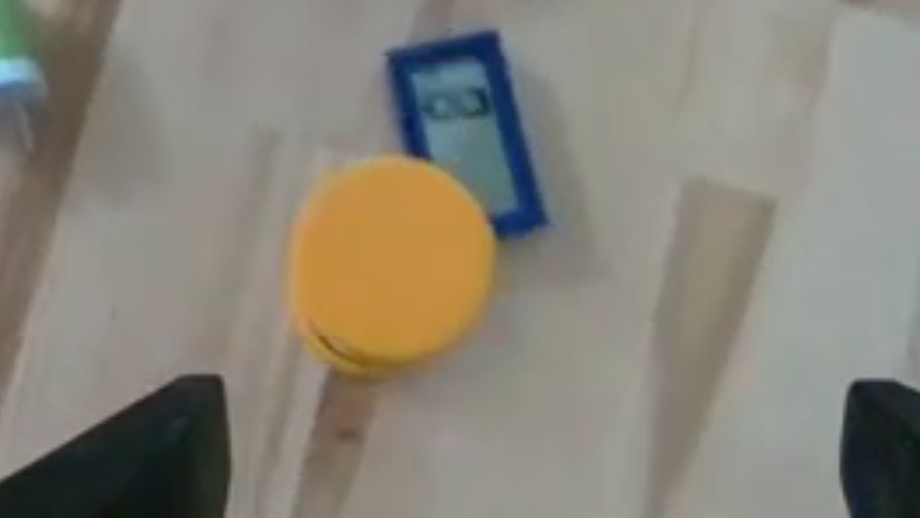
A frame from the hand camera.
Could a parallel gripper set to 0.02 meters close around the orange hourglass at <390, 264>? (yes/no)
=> no
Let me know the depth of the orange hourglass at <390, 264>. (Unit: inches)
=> 9.6 inches
